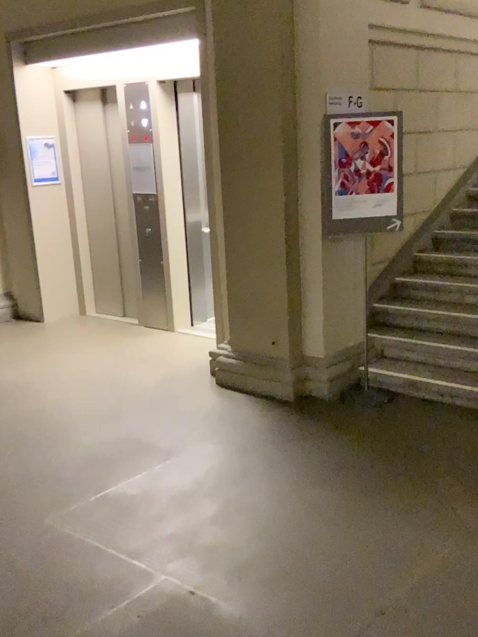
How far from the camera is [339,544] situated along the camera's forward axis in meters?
3.18

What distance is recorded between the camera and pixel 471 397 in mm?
4676

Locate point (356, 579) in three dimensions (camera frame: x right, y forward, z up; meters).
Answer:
(0.46, 2.91, -1.02)

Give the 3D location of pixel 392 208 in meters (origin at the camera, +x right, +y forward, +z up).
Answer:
(0.97, 4.74, 0.69)

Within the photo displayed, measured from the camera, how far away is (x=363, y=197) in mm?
4644

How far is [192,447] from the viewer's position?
432 centimetres

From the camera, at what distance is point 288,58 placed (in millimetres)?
4638

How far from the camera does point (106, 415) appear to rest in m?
4.87

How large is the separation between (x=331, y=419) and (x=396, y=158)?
1678 mm

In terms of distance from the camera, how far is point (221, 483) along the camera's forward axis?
384cm

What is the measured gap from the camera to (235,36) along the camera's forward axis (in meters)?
4.81

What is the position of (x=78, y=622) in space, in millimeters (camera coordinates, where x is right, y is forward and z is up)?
(-583, 2765, -1106)

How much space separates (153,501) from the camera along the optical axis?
12.1 ft
